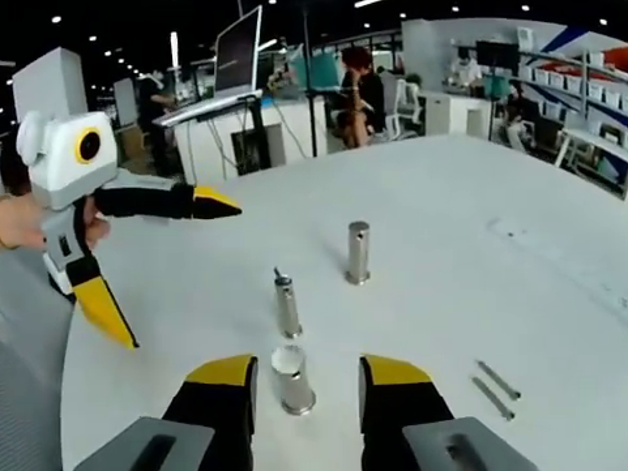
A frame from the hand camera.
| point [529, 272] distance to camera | 26.4 cm |
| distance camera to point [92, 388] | 16.4 cm |
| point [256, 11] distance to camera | 52.8 cm |
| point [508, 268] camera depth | 27.6 cm |
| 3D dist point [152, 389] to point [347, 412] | 15.9 cm |
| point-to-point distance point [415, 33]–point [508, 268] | 588.8 cm |
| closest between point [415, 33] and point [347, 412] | point [347, 412] |
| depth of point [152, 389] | 17.7 cm |
